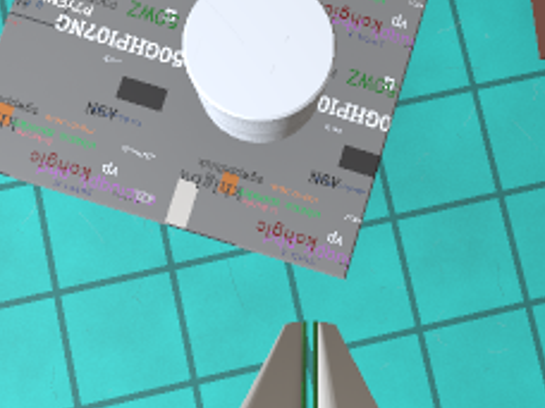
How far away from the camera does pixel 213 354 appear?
0.208m

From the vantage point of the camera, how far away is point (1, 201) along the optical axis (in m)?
0.209

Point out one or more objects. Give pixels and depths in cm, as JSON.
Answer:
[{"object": "box", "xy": [130, 94], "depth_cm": 17.1}, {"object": "cylinder", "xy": [259, 53], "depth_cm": 13.6}]

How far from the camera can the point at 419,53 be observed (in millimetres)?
213

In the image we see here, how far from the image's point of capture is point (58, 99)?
171 millimetres

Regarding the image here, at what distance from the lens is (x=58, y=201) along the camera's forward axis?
8.23 inches

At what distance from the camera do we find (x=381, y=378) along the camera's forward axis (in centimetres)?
20.8

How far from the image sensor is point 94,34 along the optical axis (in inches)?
6.77

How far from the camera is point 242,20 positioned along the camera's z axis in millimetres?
136
